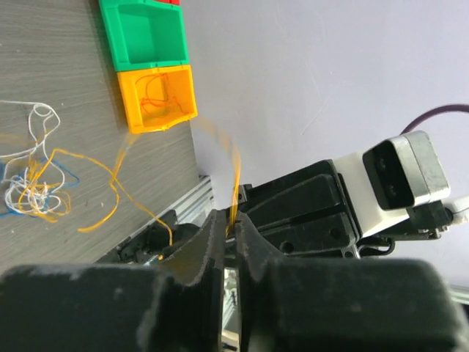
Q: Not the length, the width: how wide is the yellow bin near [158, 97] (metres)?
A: Approximately 0.123 m.
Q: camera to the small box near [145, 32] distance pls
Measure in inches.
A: Somewhere near 25.1 in.
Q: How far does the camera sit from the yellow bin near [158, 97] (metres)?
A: About 0.684 m.
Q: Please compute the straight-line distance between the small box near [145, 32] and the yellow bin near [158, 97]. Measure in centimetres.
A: 14.1 cm
